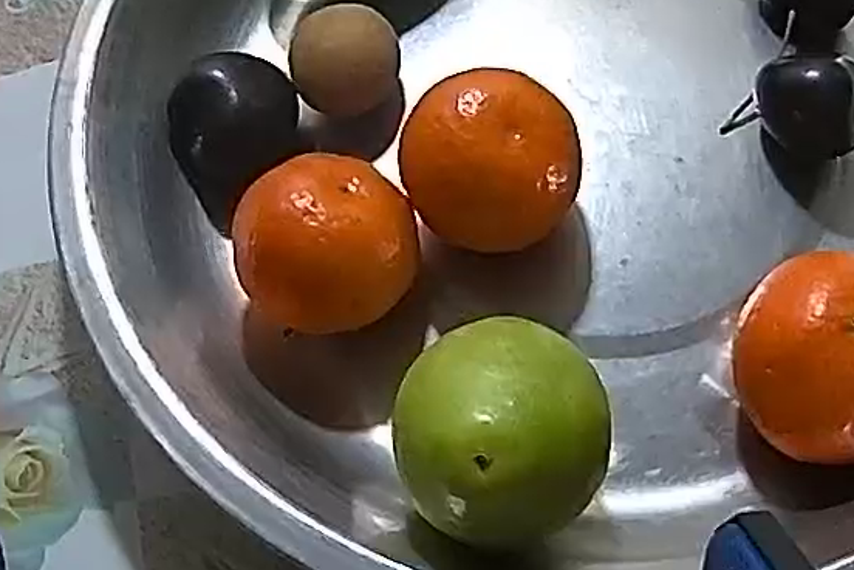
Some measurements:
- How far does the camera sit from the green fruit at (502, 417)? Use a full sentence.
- The green fruit at (502, 417) appears at a camera distance of 138 millimetres.
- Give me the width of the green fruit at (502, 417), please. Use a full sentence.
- From the image, the width of the green fruit at (502, 417) is estimated at 35 millimetres.
